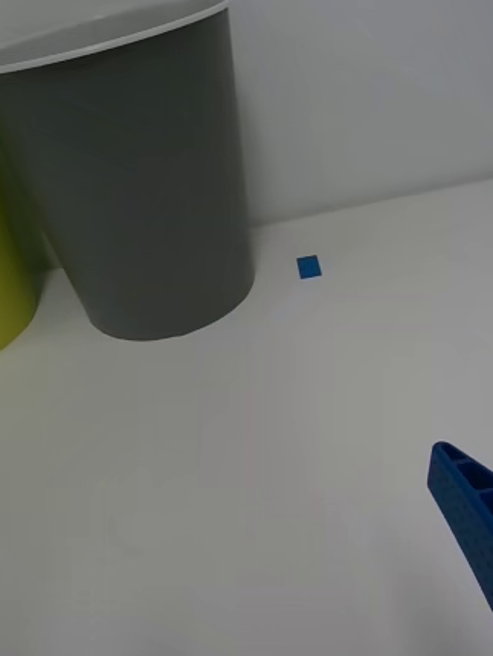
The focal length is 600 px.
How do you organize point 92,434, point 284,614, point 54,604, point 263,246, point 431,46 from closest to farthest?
point 284,614 < point 54,604 < point 92,434 < point 431,46 < point 263,246

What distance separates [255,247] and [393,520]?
34.9 centimetres

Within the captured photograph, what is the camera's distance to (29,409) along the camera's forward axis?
0.480m

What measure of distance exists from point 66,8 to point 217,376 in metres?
0.368

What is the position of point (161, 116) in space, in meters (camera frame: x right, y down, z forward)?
(-0.059, -0.146, 0.403)

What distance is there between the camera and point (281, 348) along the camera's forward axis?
465 millimetres

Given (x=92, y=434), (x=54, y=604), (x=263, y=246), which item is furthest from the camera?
(x=263, y=246)

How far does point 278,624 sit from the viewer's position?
0.291 meters

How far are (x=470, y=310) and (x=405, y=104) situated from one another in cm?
23.3

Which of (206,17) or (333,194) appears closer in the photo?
(206,17)

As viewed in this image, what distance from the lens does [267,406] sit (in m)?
0.416

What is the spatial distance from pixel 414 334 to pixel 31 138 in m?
0.310

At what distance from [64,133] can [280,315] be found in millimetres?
221

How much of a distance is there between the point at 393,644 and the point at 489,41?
48.5 cm

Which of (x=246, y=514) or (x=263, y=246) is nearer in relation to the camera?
(x=246, y=514)

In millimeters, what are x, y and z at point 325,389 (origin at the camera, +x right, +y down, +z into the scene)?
(53, 41, 415)

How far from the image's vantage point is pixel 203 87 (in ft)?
1.344

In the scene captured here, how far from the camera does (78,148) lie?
1.353ft

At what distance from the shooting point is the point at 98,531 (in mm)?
366

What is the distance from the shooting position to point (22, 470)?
16.72 inches

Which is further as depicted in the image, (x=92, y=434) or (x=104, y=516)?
(x=92, y=434)

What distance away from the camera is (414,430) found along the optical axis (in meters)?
0.366

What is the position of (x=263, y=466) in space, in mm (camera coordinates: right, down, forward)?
(10, 84, 374)
